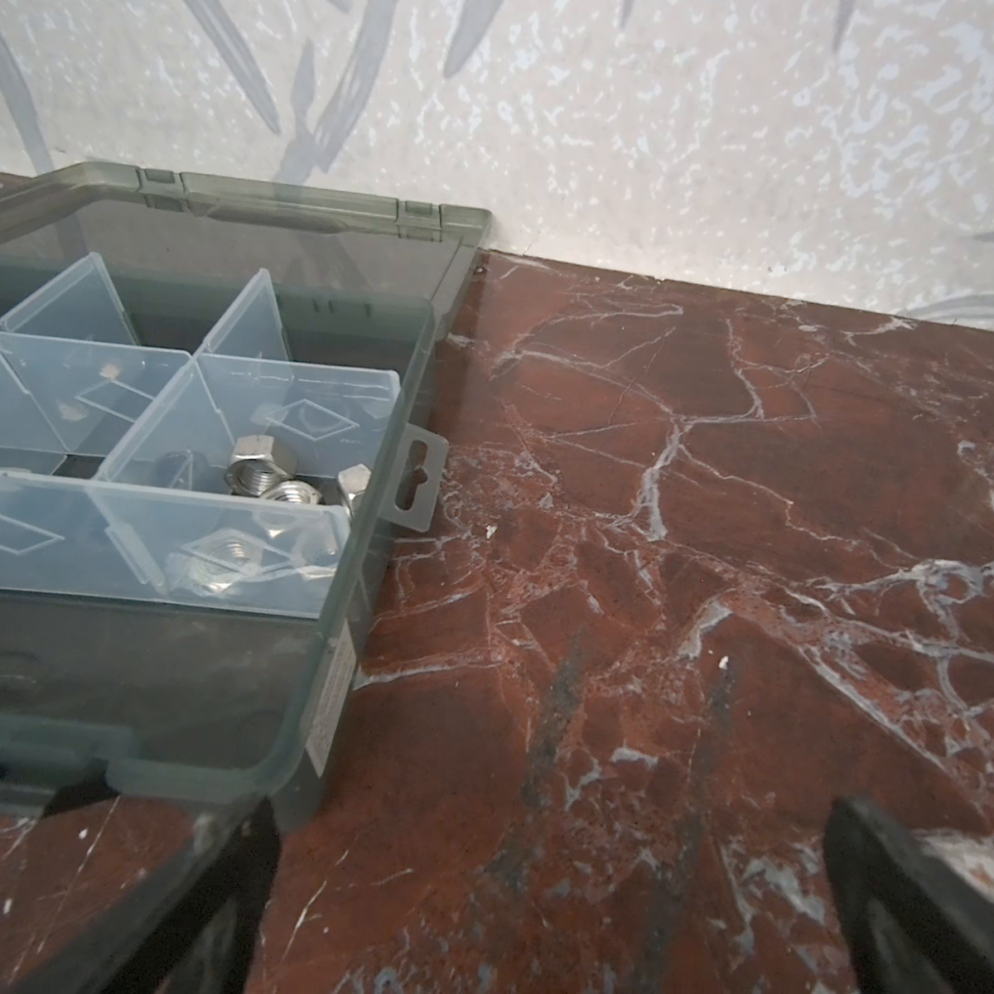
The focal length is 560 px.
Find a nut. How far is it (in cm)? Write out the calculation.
Pixel: (263, 464)
Edges: (225, 480), (284, 446)
Size in the image = √((284 − 225)² + (480 − 446)²) = 68 px
Real size ≈ 2.6 cm
Depth = focal length × real size ÷ size in the image = 560 × 2.6 ÷ 68 = 21.4 cm
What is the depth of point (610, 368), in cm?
31.9
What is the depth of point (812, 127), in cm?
35.8
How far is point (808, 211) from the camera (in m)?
0.387
